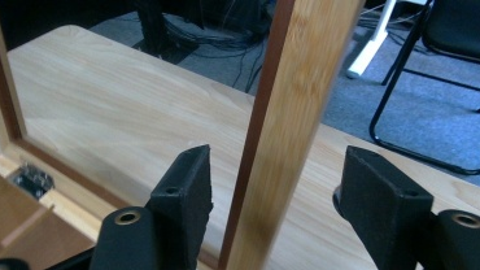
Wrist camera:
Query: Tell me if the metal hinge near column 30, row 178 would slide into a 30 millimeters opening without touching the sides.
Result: Yes.
